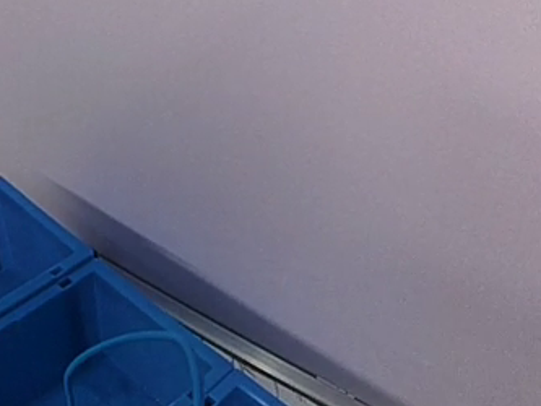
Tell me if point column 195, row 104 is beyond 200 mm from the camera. Yes
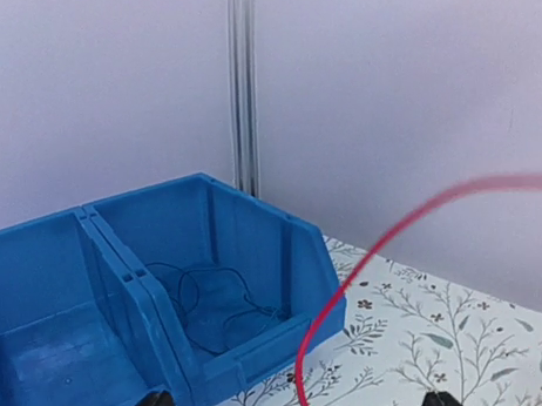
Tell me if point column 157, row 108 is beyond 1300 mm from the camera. No
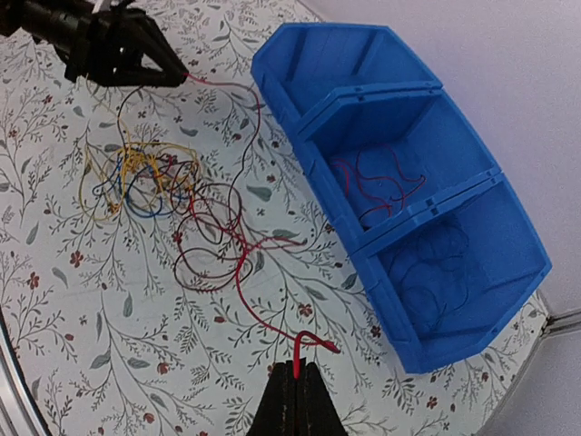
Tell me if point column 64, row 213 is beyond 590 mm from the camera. No
